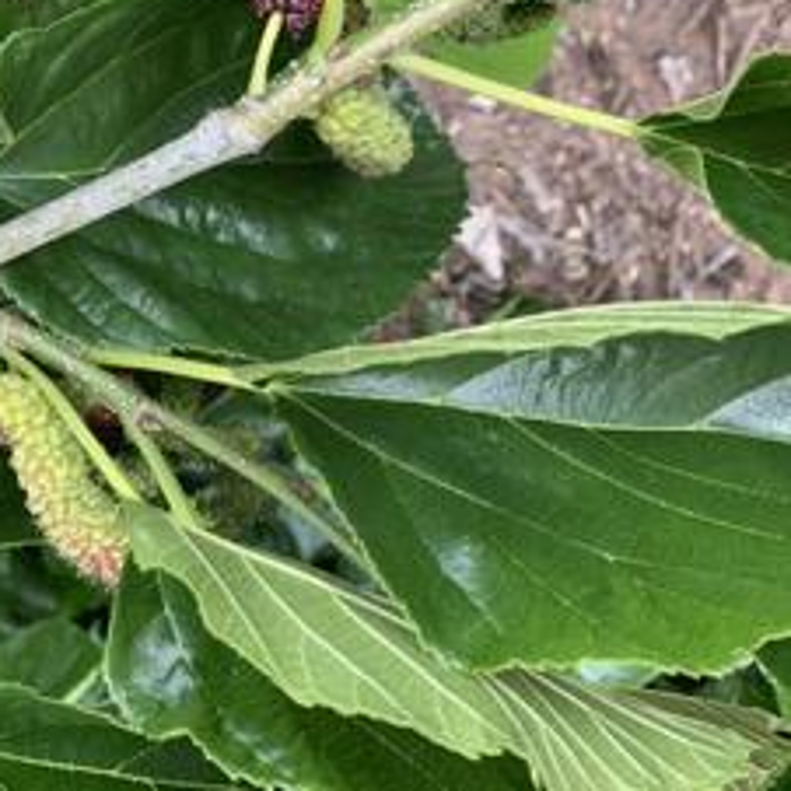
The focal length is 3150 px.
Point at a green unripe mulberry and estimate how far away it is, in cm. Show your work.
Position in the image: (365, 131)
Edge pixels: (327, 103), (407, 162)
Size in pixels = √((407 − 327)² + (162 − 103)²) = 99 px
Real size ≈ 1.8 cm
Distance = focal length × real size ÷ size in pixels = 3150 × 1.8 ÷ 99 = 57.3 cm
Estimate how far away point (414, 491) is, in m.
0.548
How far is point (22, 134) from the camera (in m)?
0.605
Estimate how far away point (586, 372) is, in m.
0.540
